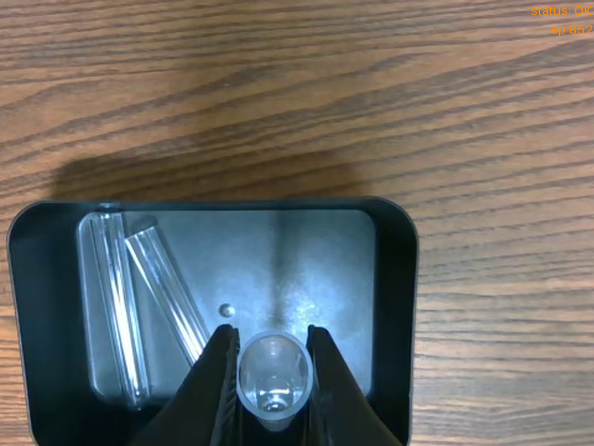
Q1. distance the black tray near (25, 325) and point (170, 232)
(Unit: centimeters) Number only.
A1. 8.1

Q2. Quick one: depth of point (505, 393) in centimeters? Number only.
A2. 23.2

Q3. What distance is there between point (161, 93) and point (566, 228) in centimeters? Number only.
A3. 22.6

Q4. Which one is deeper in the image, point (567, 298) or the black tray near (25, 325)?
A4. point (567, 298)

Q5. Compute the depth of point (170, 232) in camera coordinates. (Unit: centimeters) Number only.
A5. 21.6

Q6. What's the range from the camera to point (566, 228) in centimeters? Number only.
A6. 22.1

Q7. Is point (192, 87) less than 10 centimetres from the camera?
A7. No

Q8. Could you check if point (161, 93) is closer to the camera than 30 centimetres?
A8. Yes

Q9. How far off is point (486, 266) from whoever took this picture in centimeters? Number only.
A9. 22.3

